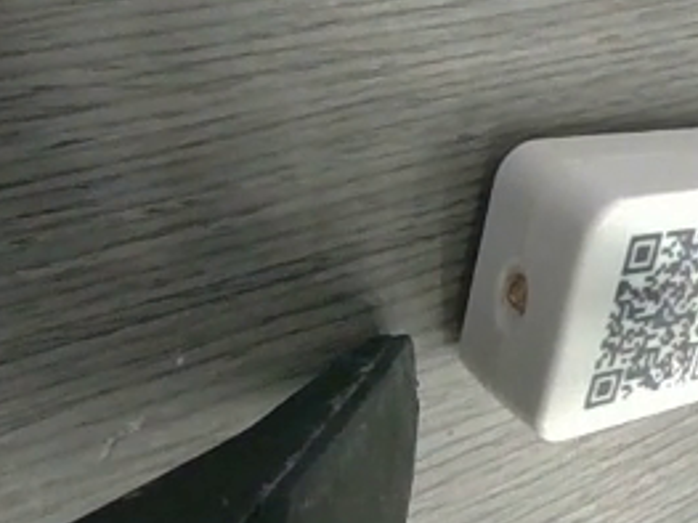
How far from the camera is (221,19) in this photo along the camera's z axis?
0.392ft

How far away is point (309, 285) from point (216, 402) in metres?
0.018

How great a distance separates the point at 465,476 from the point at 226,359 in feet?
0.167

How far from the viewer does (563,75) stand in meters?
0.145

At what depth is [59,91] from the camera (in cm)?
11.5

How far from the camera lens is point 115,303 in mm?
130

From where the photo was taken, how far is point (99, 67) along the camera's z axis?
11.6cm

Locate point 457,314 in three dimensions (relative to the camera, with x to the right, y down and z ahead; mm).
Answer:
(15, 7, 157)

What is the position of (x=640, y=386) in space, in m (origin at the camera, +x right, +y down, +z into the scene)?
(0.039, 0.017, 0.150)

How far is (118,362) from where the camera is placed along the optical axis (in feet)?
0.439

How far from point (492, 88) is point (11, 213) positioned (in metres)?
0.056

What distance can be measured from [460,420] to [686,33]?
64mm

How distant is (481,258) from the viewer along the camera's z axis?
149mm

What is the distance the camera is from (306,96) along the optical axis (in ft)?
0.421

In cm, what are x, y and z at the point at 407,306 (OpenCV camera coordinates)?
(0.8, 0.6, 15.1)

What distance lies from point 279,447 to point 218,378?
0.119 feet

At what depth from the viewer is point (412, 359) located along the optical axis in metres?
0.150
